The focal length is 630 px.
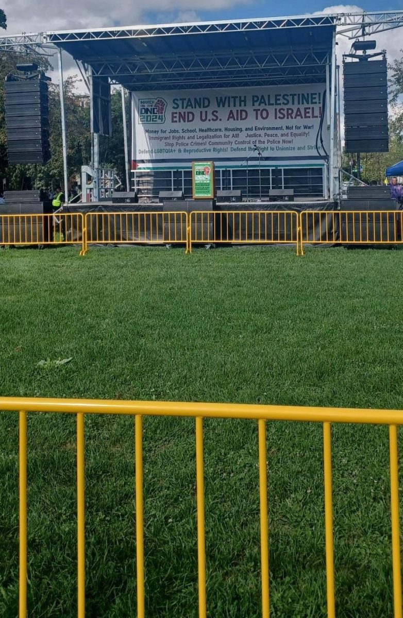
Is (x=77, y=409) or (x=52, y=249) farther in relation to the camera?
(x=52, y=249)

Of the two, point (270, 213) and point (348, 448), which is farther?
point (270, 213)

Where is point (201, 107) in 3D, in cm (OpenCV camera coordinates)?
(-1, -807, 2531)

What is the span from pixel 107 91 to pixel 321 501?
24342mm

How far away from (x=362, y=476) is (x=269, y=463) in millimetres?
543

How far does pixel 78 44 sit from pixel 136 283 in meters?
14.9

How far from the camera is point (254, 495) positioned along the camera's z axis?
342 cm

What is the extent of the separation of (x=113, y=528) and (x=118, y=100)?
192 feet

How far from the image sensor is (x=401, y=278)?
10570 mm

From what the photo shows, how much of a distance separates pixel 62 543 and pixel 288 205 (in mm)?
13801

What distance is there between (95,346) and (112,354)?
33 centimetres

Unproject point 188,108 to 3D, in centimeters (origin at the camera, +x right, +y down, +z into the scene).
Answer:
(-53, -806, 2541)

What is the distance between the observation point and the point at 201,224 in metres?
15.7

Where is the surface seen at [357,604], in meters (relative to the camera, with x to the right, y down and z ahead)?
(0.63, 1.19, 2.55)

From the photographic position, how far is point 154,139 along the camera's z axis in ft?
84.3

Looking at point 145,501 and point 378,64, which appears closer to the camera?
point 145,501

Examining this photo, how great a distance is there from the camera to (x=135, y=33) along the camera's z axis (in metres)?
20.4

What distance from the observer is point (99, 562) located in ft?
9.37

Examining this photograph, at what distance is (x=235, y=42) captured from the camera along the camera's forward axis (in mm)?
21828

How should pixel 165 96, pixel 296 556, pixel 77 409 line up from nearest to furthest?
pixel 77 409, pixel 296 556, pixel 165 96

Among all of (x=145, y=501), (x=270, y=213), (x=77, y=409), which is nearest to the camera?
(x=77, y=409)

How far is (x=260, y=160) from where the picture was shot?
24.9 metres

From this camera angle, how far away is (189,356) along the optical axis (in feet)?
19.7
